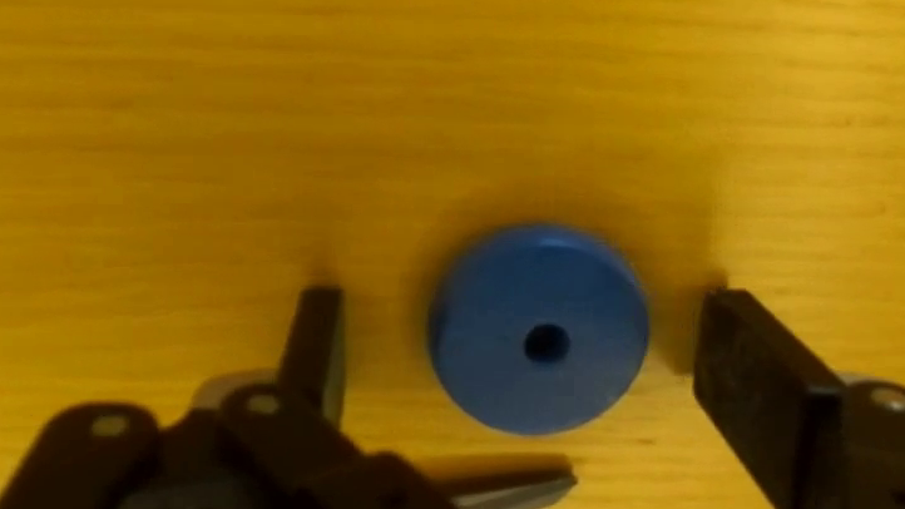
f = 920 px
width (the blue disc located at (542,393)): 3.7 centimetres.
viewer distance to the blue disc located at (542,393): 15.9 centimetres.
